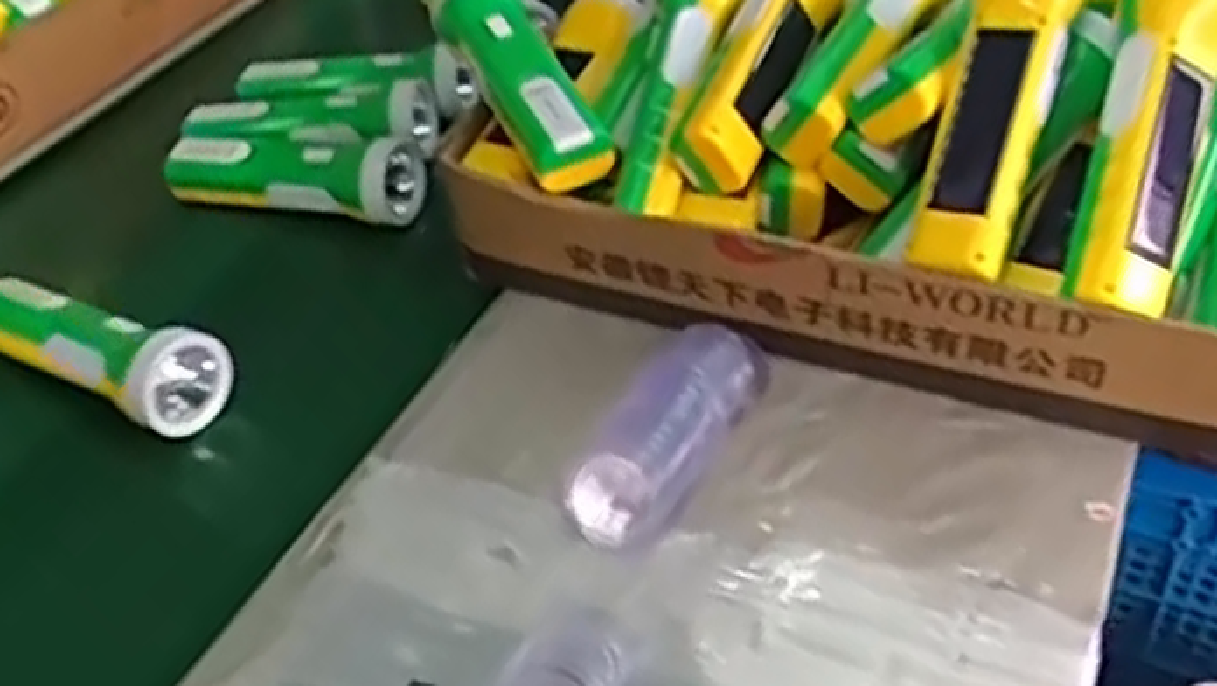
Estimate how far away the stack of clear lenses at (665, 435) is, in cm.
57.5
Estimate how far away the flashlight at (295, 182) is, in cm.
78.6
